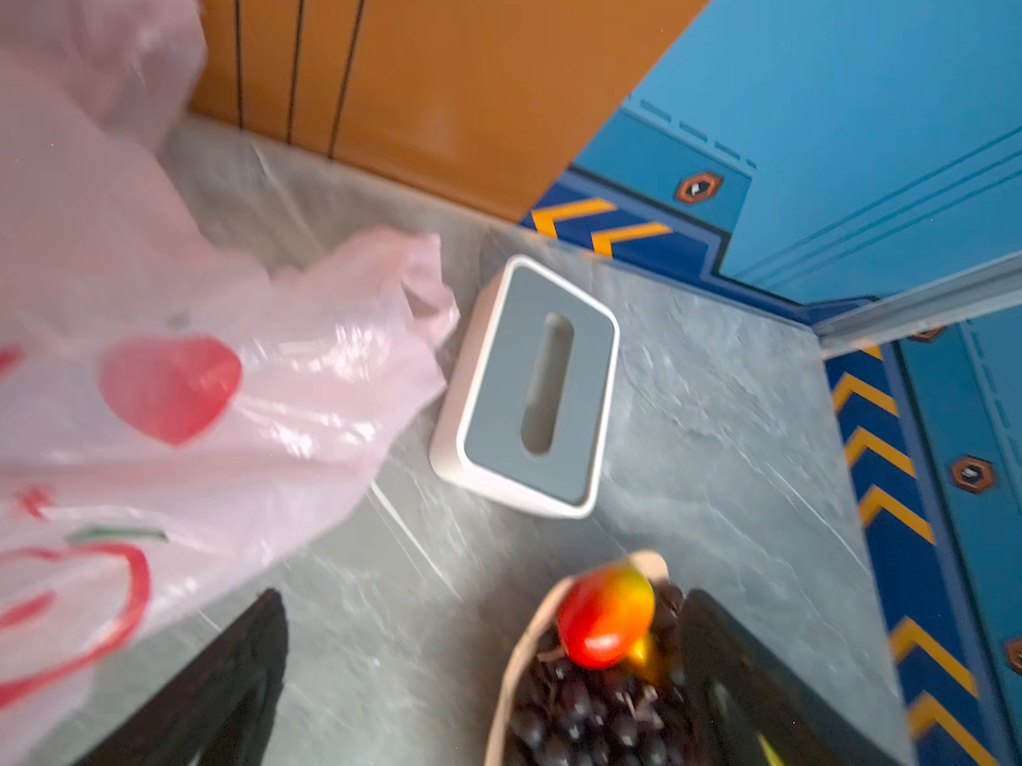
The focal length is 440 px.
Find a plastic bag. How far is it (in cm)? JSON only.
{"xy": [141, 408], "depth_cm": 18.5}
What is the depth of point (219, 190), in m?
0.330
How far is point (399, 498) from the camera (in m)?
0.333
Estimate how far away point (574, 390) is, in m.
0.365
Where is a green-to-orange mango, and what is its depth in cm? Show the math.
Location: (607, 607)
Edges: (567, 655), (641, 574)
Apparent size = √((641 - 567)² + (655 - 574)²) = 110 px
True size ≈ 7.3 cm
Depth = focal length × true size / apparent size = 440 × 7.3 / 110 = 29.2 cm
